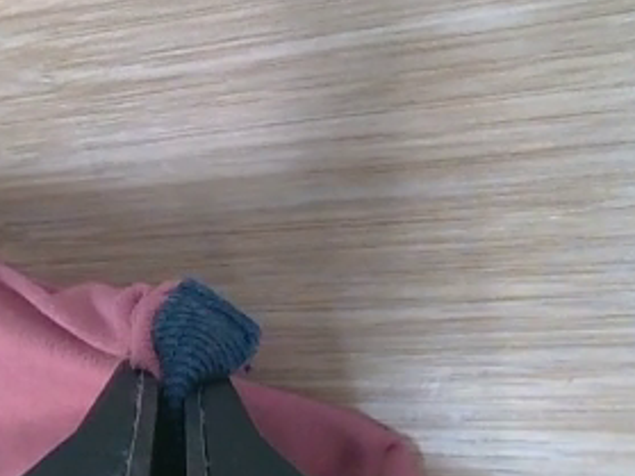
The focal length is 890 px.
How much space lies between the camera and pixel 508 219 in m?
0.172

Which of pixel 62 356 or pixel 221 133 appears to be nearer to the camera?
pixel 221 133

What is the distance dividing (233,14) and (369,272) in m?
0.057

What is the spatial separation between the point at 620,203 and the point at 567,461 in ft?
0.169

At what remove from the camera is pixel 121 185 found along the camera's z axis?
7.40 inches

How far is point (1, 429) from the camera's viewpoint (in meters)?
0.220

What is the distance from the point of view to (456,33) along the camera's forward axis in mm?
165

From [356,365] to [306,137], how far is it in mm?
48

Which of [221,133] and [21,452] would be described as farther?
[21,452]

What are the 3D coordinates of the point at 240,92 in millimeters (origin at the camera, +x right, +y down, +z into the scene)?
(-16, -29, 177)

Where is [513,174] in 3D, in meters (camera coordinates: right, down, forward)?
(0.035, -0.011, 0.169)

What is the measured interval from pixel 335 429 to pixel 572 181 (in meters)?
0.066

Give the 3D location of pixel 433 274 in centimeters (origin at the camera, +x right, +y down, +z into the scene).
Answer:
(2.2, 0.7, 17.7)

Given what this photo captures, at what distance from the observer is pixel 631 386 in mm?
174

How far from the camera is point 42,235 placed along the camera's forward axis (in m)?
0.195

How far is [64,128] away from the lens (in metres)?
0.188

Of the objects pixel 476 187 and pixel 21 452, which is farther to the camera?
pixel 21 452

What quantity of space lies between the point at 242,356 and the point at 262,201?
5.0 cm

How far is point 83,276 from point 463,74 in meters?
0.092

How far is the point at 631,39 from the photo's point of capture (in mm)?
160

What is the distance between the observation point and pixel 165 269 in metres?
0.190
